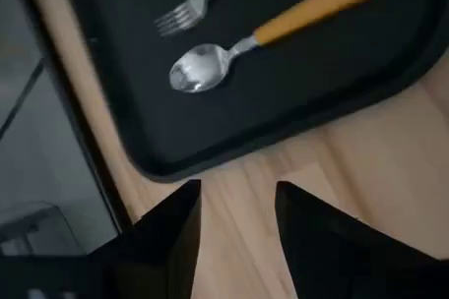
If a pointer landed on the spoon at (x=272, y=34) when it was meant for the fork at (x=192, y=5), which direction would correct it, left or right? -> Left
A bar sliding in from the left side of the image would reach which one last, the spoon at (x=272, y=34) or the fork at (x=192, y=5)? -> The spoon
